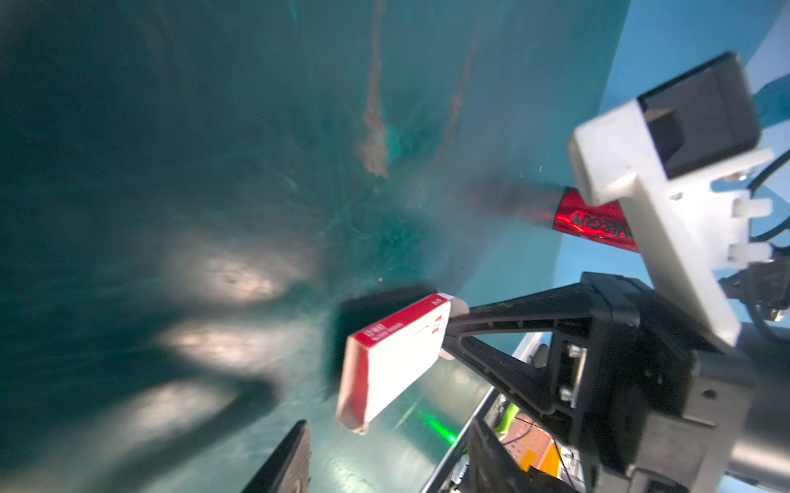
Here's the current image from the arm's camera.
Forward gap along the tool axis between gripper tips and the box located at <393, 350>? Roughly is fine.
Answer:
Approximately 3cm.
